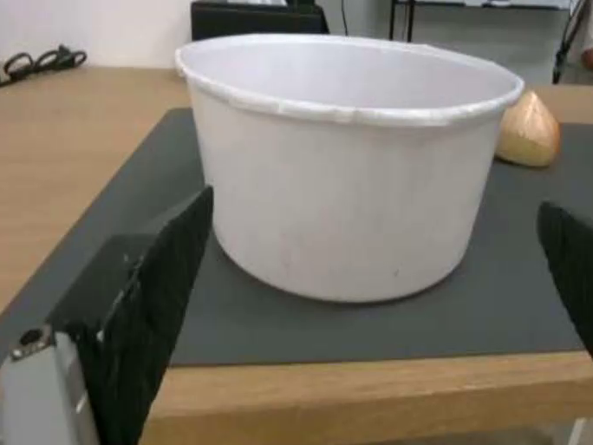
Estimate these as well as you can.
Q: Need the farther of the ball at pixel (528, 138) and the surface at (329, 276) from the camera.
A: Between the surface at (329, 276) and the ball at pixel (528, 138), the one that lies farther from the camera is the ball at pixel (528, 138).
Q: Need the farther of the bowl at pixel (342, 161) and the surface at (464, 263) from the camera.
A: Between the surface at (464, 263) and the bowl at pixel (342, 161), the one that lies farther from the camera is the surface at (464, 263).
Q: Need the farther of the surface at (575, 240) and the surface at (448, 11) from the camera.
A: Between the surface at (448, 11) and the surface at (575, 240), the one that lies farther from the camera is the surface at (448, 11).
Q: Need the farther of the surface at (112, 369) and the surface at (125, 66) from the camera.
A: Between the surface at (125, 66) and the surface at (112, 369), the one that lies farther from the camera is the surface at (125, 66).
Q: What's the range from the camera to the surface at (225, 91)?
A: Relative to the camera, the surface at (225, 91) sits at a depth of 21.6 cm.
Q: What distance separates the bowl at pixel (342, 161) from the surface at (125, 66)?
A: The actual distance between the bowl at pixel (342, 161) and the surface at (125, 66) is close to 70.7 cm.
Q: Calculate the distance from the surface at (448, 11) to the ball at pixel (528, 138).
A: A string stretched from the surface at (448, 11) to the ball at pixel (528, 138) would measure 285.3 cm.
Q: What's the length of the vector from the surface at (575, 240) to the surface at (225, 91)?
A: The estimated distance from the surface at (225, 91) to the surface at (575, 240) is 16.5 cm.
